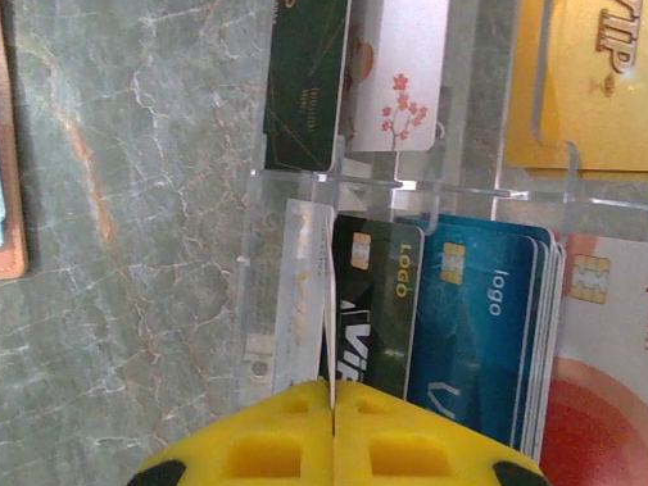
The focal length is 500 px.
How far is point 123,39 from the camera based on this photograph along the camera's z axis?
0.193 m

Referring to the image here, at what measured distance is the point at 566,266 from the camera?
125 millimetres

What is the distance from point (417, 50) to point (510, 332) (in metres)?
0.081

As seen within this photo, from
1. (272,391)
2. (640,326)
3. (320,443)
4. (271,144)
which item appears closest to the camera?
(320,443)

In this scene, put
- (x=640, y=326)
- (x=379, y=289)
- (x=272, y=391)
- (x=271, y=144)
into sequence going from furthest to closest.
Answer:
(x=272, y=391) → (x=271, y=144) → (x=379, y=289) → (x=640, y=326)

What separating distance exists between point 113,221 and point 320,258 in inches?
3.65

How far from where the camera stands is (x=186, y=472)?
63 mm

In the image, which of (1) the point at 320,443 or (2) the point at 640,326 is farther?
(2) the point at 640,326

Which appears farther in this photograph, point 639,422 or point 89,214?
point 89,214

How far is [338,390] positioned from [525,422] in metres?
0.056

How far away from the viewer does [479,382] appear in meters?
0.128

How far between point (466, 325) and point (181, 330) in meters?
0.122

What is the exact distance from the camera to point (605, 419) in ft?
0.388

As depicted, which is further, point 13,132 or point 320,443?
point 13,132

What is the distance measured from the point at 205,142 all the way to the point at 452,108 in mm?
105

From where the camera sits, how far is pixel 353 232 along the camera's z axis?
16.2 centimetres

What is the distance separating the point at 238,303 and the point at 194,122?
2.94 inches

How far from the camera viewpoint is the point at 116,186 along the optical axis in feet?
0.652

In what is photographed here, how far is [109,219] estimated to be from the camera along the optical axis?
20.0 cm

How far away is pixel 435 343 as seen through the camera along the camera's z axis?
0.466 feet

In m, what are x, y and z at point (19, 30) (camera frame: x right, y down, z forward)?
(-0.117, -0.082, 0.190)

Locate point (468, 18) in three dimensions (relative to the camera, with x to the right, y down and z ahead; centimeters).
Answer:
(4.0, -6.2, 13.4)

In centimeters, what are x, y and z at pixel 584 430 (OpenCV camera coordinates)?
(6.3, 4.5, 12.2)
